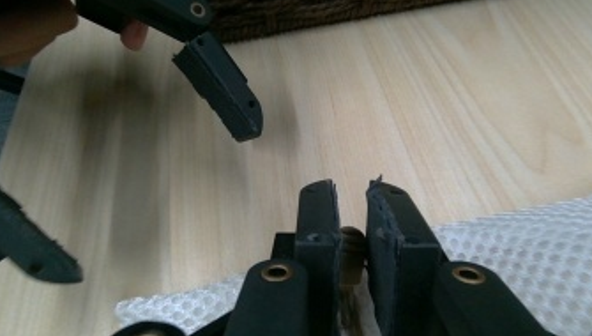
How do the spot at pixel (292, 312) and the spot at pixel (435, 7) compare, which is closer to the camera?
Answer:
the spot at pixel (292, 312)
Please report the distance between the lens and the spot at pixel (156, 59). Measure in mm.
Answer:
approximately 220 millimetres
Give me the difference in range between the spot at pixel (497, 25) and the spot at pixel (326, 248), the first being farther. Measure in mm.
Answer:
approximately 129 millimetres
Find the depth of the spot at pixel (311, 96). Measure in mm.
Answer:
approximately 188 millimetres
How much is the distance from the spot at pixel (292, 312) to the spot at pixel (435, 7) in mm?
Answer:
approximately 206 millimetres
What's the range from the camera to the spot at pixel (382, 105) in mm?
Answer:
approximately 179 millimetres
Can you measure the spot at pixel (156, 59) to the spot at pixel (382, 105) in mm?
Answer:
approximately 129 millimetres
